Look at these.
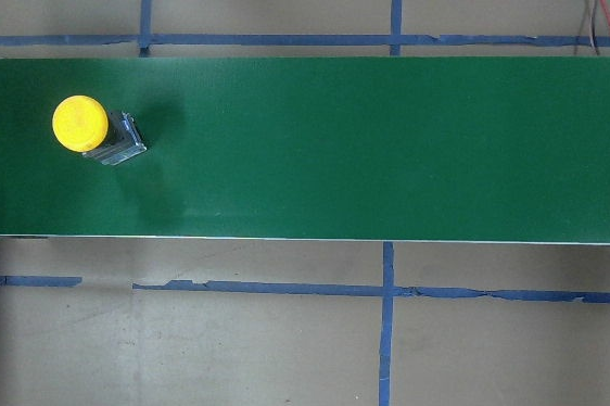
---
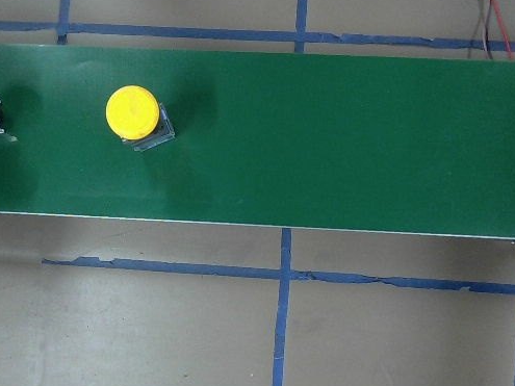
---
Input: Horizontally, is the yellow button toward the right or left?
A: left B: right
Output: A: left
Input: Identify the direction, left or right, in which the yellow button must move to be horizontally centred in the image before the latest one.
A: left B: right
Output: B: right
